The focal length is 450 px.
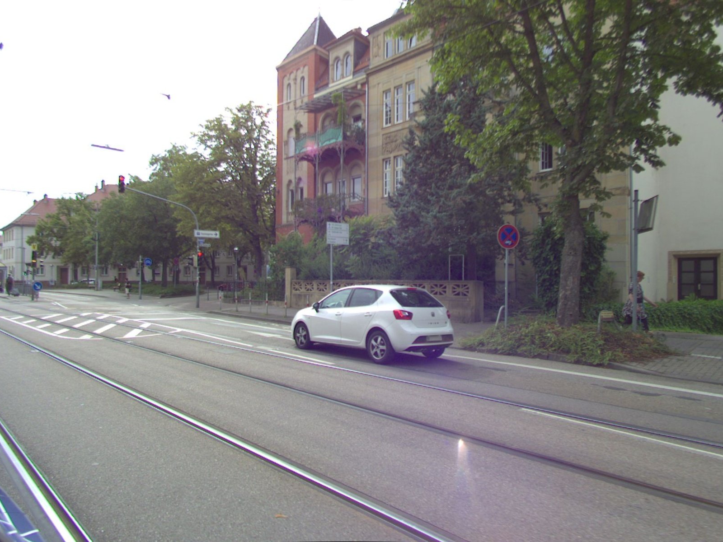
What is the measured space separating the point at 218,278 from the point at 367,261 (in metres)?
58.9

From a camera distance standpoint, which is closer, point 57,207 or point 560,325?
point 560,325

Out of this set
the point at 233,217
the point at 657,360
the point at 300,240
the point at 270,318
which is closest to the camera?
the point at 657,360

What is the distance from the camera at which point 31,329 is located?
43.3ft

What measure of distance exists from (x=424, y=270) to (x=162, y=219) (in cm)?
3100

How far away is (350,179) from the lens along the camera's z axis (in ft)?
93.6

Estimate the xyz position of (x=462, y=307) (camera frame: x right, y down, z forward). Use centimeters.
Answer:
(182, 63, 812)

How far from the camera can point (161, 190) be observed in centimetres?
4058

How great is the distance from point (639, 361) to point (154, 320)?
51.2 feet

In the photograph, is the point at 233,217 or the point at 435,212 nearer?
the point at 435,212

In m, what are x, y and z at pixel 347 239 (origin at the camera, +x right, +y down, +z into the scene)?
(-0.52, -1.13, 16.34)

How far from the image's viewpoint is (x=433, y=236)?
48.8ft

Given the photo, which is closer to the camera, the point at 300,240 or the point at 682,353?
the point at 682,353

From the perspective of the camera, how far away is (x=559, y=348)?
958cm

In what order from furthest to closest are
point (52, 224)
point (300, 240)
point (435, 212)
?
point (52, 224) > point (300, 240) > point (435, 212)

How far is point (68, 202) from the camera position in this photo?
7251 centimetres

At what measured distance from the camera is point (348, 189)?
28417 mm

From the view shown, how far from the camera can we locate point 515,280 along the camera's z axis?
818 inches

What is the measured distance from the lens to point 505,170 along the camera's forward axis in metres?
15.2

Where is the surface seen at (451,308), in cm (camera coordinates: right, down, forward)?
(156, 64, 788)

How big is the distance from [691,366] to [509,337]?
3.41 metres

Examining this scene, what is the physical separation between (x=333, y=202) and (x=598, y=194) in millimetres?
17991

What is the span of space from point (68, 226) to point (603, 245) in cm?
8081
